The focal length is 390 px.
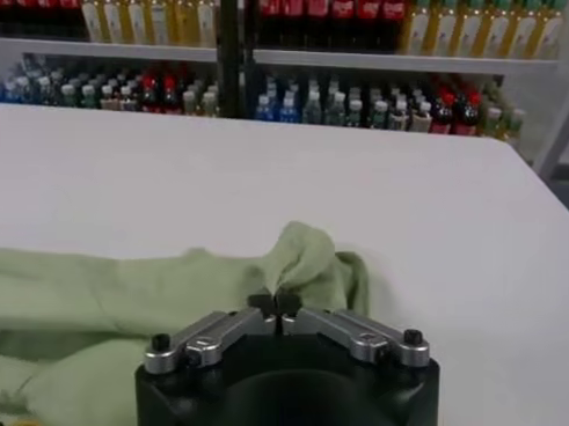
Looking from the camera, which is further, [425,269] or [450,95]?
[450,95]

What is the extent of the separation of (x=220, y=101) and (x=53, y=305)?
3.296 ft

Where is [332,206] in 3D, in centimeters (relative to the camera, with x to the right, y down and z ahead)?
(4.8, -0.6, 39.5)

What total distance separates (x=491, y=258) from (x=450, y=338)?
108mm

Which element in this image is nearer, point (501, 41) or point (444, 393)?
point (444, 393)

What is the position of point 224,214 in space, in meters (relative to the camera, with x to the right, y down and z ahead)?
(-0.059, 0.002, 0.374)

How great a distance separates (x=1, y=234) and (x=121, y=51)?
102.1cm

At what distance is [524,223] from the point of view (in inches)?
15.32

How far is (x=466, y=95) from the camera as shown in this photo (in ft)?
4.096

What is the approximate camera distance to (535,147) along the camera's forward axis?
4.312 ft

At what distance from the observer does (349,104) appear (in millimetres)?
1266

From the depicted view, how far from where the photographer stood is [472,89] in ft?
4.180

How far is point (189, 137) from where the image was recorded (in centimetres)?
50.2

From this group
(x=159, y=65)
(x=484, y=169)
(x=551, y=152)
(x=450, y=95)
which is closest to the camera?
(x=484, y=169)

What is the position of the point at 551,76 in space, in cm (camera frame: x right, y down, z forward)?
(77.4, -39.6, 115.6)

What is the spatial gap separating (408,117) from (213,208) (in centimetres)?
103.0

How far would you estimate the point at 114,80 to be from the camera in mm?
1324

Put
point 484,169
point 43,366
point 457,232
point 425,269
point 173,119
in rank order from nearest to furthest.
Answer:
point 43,366, point 425,269, point 457,232, point 484,169, point 173,119

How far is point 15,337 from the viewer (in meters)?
0.254

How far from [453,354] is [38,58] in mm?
1771

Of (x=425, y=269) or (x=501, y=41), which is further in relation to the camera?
(x=501, y=41)

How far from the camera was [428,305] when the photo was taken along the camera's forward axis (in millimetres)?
297

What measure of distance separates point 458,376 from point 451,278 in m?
0.092
